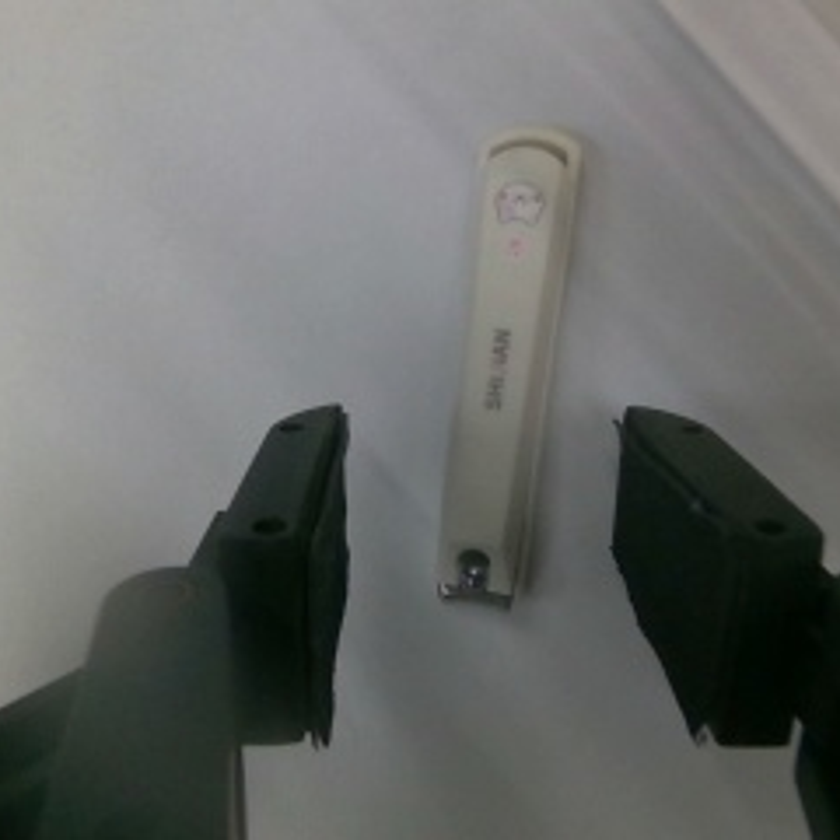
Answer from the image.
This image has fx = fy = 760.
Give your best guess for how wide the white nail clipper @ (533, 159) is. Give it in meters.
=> approx. 0.012 meters
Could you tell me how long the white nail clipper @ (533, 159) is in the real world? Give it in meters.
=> approx. 0.072 meters
